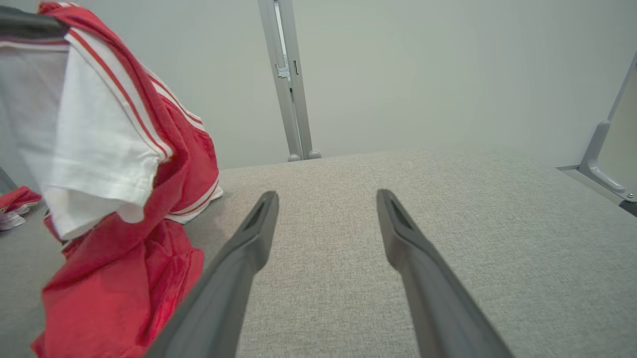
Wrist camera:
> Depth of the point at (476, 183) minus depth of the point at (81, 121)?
Roughly 6.8 in farther from the camera.
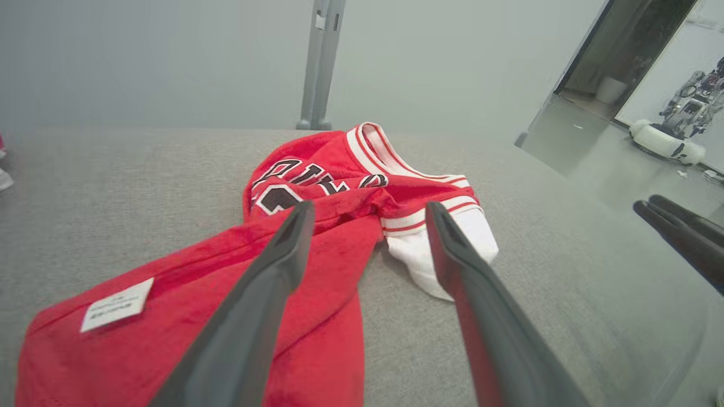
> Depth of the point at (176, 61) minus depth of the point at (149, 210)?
Roughly 12.5 in farther from the camera.
